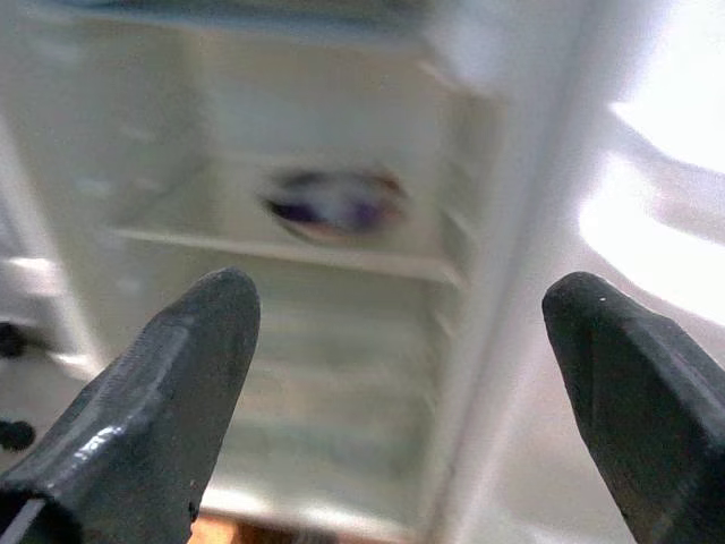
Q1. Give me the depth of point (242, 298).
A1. 92 millimeters.

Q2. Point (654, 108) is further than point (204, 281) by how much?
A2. 125 millimeters.

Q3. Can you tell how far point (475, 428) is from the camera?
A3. 424 millimeters.

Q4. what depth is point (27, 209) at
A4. 376 millimeters.

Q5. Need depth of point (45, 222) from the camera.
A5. 394 millimeters.

